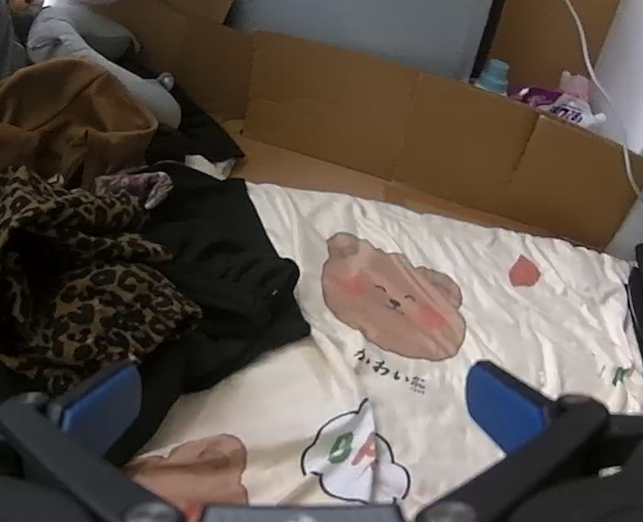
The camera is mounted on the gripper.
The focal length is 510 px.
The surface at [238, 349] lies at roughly five hundred sixty-two millimetres from the camera.
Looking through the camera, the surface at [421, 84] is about eight hundred twelve millimetres away.
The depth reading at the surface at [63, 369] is four hundred twenty-four millimetres.
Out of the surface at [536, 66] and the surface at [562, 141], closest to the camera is the surface at [562, 141].
